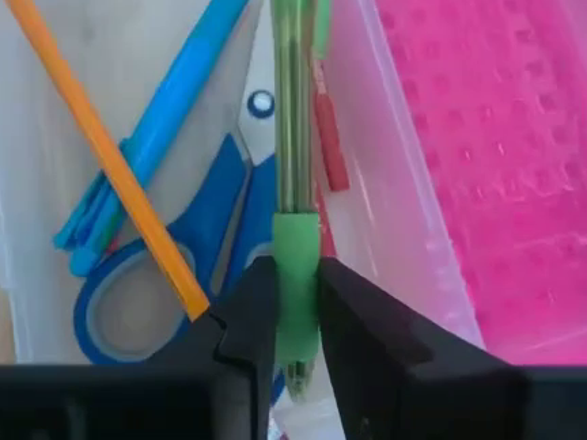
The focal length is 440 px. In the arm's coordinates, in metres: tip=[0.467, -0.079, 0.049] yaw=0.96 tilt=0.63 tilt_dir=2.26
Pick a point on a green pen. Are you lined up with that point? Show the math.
Green pen: pixel (292, 113)
Where the gripper would land if lowered straight down: (296, 272)
Offset right in the image ≈ -0.006 m
Offset up in the image ≈ 0.033 m
Image right, in the arm's axes = (cos(yaw), sin(yaw)) = (cos(0.96), sin(0.96)) = (0.574, 0.819)
Image up, in the arm's axes = (-sin(yaw), cos(yaw)) = (-0.819, 0.574)
Move = offset right × image right + offset up × image up = -0.006 × (0.574, 0.819) + 0.033 × (-0.819, 0.574) = (-0.030, 0.014) m
Target = tip + move = (0.467, -0.079) + (-0.030, 0.014) = (0.437, -0.065) m
Distance to move = √((-0.030)² + 0.014²) = 0.033 m
Lined up (within 0.02 m)? 0.033 ≥ 0.02, so no
